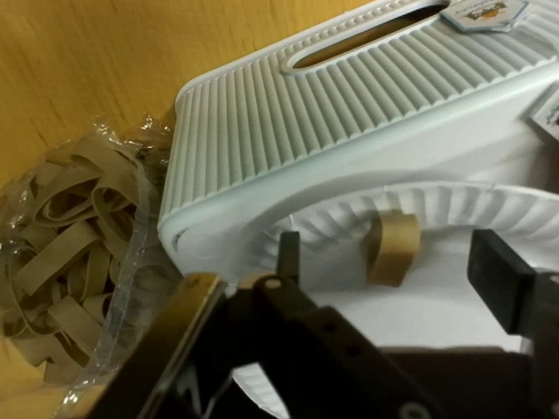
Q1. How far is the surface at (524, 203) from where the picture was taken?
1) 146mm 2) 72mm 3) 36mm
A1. 1)

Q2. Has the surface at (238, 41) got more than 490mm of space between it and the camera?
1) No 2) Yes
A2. 1)

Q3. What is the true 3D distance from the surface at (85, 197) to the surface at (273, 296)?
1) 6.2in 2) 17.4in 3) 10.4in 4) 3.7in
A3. 1)

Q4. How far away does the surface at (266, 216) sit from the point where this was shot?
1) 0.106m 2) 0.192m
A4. 2)

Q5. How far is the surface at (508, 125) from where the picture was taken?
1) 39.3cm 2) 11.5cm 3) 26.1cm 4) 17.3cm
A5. 4)

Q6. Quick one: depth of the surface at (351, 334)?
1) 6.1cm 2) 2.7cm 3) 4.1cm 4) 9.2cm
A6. 4)

